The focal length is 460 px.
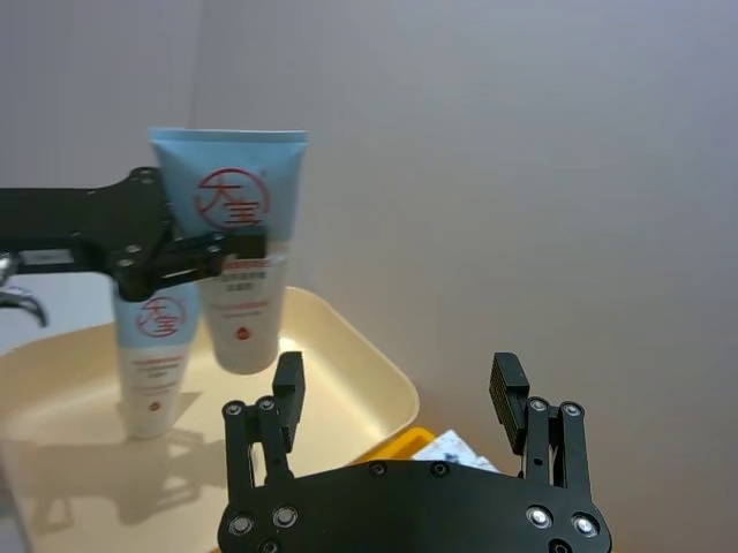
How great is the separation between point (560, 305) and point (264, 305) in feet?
0.80

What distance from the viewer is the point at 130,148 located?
2.441 feet

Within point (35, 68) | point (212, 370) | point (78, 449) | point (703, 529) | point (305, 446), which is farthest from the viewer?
point (35, 68)

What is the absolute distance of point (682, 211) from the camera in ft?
1.01

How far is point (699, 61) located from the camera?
289mm

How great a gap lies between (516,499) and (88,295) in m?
0.61

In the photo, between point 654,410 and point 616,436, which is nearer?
point 654,410

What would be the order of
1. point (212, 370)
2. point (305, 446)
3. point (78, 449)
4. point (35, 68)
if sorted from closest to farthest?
point (78, 449) → point (305, 446) → point (212, 370) → point (35, 68)

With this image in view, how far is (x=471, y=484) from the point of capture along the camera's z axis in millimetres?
116

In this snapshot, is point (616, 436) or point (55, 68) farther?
point (55, 68)

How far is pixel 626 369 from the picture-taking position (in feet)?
1.15

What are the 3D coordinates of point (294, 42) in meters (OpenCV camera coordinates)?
(-0.093, -0.285, 0.547)

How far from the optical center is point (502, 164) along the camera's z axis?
39.3 centimetres

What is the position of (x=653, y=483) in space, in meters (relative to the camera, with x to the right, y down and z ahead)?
(0.221, 0.163, 0.352)

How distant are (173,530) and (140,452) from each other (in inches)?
3.40

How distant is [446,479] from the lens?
0.12m

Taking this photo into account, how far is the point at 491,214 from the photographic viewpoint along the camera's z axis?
1.339ft

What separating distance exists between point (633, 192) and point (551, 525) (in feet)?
0.95

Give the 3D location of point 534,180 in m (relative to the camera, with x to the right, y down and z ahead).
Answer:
(0.136, -0.080, 0.376)

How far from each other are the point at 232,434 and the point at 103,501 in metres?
0.33

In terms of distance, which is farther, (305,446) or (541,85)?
(305,446)

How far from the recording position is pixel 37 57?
1.947 ft

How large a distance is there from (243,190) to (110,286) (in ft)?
1.53
